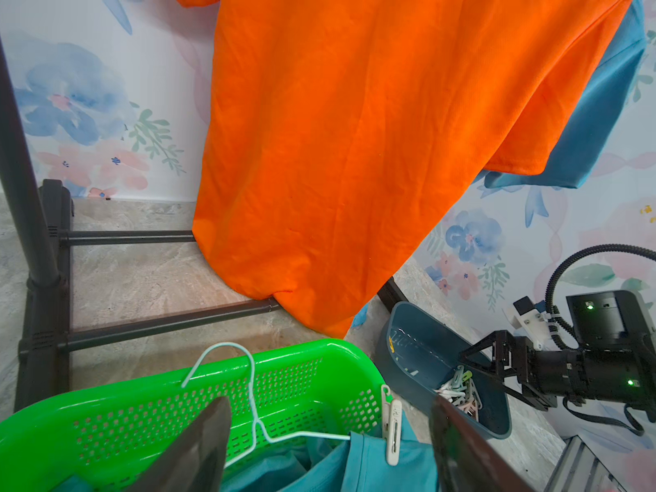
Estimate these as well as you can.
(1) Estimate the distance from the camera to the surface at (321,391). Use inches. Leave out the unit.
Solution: 15.2
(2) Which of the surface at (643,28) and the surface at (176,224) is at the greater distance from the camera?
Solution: surface at (176,224)
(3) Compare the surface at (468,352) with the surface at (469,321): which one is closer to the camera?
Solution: surface at (468,352)
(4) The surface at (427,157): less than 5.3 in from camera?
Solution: No
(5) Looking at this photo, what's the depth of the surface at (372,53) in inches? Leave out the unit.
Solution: 11.7
